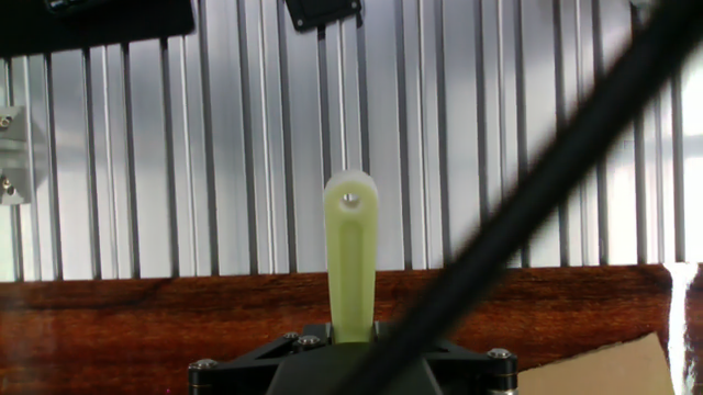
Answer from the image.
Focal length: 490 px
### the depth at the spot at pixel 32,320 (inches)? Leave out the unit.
19.8

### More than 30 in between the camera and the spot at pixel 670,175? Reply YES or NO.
NO.

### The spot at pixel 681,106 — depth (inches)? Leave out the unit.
19.9

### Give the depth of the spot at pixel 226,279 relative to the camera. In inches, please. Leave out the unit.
19.9

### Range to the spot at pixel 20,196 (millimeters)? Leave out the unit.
494

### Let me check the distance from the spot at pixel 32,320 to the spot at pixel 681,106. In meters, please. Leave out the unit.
0.695

